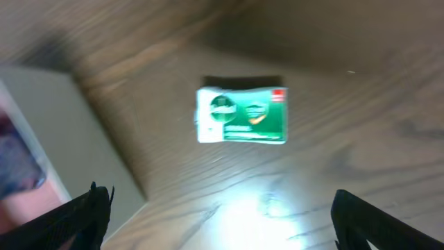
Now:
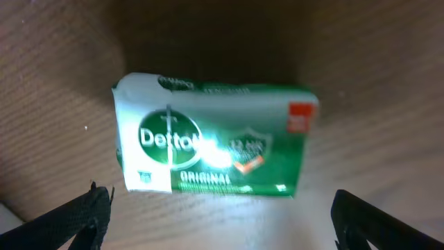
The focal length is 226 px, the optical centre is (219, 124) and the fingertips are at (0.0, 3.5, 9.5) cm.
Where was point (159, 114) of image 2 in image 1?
[218, 97]
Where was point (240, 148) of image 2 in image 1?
[253, 111]
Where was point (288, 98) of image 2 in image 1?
[273, 88]
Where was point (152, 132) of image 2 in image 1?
[215, 106]
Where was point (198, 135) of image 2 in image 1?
[234, 106]
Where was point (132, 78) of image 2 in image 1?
[206, 87]
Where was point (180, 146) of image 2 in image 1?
[227, 111]
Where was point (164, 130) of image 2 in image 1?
[220, 104]
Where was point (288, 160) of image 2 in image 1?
[276, 116]
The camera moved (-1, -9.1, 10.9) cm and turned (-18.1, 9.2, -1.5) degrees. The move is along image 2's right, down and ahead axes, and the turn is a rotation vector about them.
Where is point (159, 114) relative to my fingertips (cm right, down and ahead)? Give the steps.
Same point in image 1: (218, 97)
Lens distortion: small
Without the rotation = (218, 97) rotated by (18.1, -9.2, 1.5) degrees = (181, 17)
Parallax in y = 17 - 114 = -97 px
Pixels from centre = 17 - 124 = -107 px
Depth = (focal length × move down - pixels from centre × move ahead) / parallax = (226 × (-9.1) - (-107) × 10.9) / (-97) = (-2056.6 - (-1166.3)) / (-97) = -890.3 / (-97) = 9.2 cm
Right of the camera = (x - centre x) × depth / focal length = (159 - 219) × 9.2 / 226 = -2.4 cm
Down from the camera = (y - centre y) × depth / focal length = (114 - 124) × 9.2 / 226 = -0.4 cm
From the fingertips = (right, down, depth) - fingertips = (-2.4, -0.4, 9.2) - (0.0, 3.5, 9.5) = (-2.4, -3.9, -0.3) cm
Would closing now pinch that exact spot? no
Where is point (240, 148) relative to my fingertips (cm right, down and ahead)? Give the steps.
Same point in image 1: (253, 111)
Lens distortion: small
Without the rotation = (253, 111) rotated by (18.1, -9.2, 1.5) degrees = (219, 36)
Parallax in y = 36 - 148 = -112 px
Pixels from centre = 36 - 124 = -88 px
Depth = (focal length × move down - pixels from centre × move ahead) / parallax = (226 × (-9.1) - (-88) × 10.9) / (-112) = (-2056.6 - (-959.2)) / (-112) = -1097.4 / (-112) = 9.8 cm
Right of the camera = (x - centre x) × depth / focal length = (240 - 219) × 9.8 / 226 = 0.9 cm
Down from the camera = (y - centre y) × depth / focal length = (148 - 124) × 9.8 / 226 = 1.0 cm
From the fingertips = (right, down, depth) - fingertips = (0.9, 1.0, 9.8) - (0.0, 3.5, 9.5) = (0.9, -2.5, 0.3) cm
Would closing now pinch that exact spot? no
